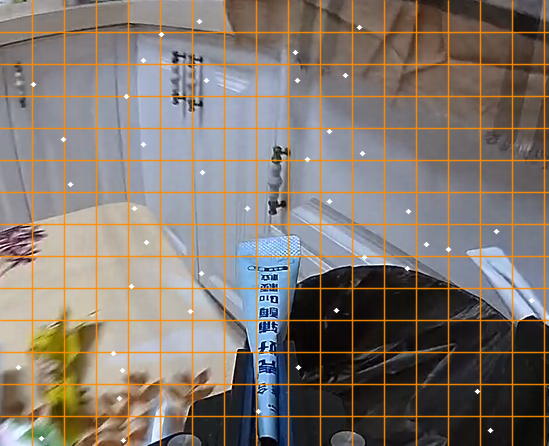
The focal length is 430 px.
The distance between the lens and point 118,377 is 0.210 meters.
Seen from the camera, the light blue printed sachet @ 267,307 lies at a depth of 0.127 meters.
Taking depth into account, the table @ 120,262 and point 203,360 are 0.112 meters apart.
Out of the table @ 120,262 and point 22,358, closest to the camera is point 22,358.
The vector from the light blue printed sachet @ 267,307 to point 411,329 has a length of 0.347 meters.
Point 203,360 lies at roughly 0.225 meters from the camera.
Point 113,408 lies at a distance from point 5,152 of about 0.966 meters.
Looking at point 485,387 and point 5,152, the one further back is point 5,152.
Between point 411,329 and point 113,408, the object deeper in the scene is point 411,329.
